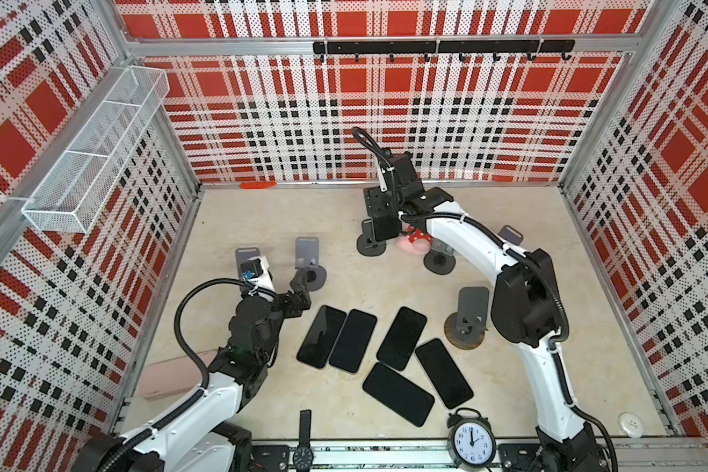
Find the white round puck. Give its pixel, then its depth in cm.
(628, 422), 79.3 cm
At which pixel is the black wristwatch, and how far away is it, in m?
(303, 455), 0.760 m
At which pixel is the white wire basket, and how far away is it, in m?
(69, 196), 0.695 m
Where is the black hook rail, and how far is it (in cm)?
(355, 48), 89.4 cm
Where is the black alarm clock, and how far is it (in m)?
(470, 440), 0.756 m
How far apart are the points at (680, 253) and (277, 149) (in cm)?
104.0
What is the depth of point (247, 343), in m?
0.63
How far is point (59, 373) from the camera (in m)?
0.73
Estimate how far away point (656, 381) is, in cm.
89.8
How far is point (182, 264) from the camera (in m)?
1.06
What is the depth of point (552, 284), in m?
0.60
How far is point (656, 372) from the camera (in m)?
0.91
